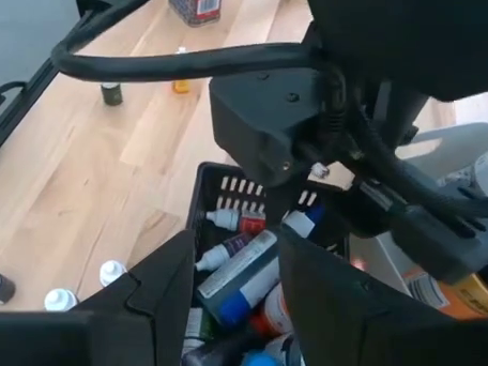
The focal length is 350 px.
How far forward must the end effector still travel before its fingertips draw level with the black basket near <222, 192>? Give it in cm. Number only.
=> 15.5
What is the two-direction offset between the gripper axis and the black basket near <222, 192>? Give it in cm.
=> 0.3 to the left, then 4.5 down
